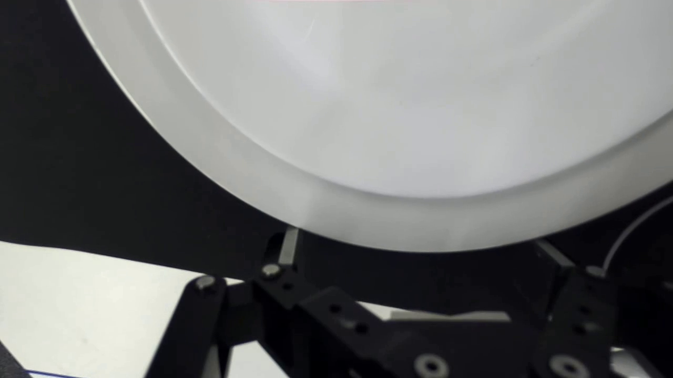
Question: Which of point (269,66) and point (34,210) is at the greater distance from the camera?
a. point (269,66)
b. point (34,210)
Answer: b

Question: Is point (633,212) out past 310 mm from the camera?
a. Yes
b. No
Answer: b

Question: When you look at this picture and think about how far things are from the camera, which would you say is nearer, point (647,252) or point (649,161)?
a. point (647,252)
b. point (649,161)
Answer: b

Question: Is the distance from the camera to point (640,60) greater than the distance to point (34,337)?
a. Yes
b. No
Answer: b

